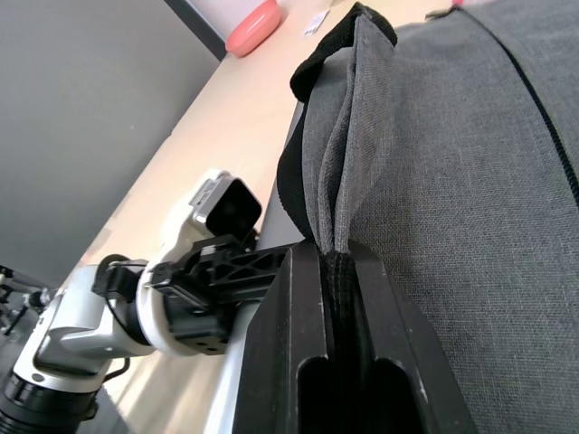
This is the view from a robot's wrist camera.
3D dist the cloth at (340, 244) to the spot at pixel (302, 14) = 69.6 cm.
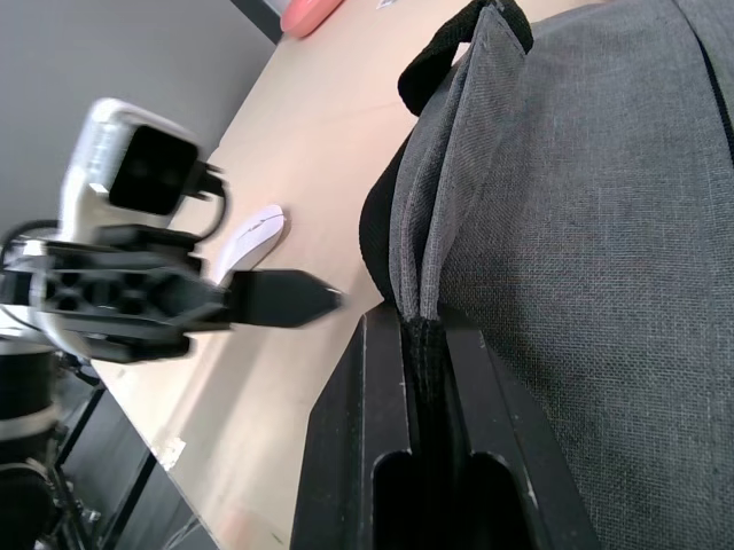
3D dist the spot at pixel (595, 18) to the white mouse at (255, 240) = 33.4 cm.
